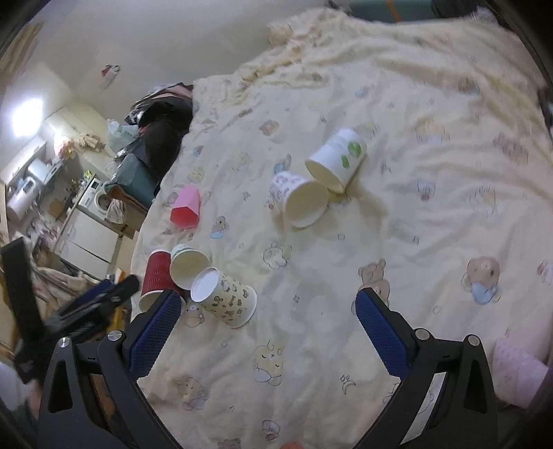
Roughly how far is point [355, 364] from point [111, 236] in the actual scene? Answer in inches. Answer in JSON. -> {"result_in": 118.7}
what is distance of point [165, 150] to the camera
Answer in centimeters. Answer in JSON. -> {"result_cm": 80.2}
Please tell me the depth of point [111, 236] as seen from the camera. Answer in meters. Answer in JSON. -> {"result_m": 2.269}
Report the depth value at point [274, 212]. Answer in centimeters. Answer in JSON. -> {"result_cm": 34.6}
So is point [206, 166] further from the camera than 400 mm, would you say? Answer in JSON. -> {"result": true}
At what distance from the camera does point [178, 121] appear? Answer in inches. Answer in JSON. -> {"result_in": 40.1}
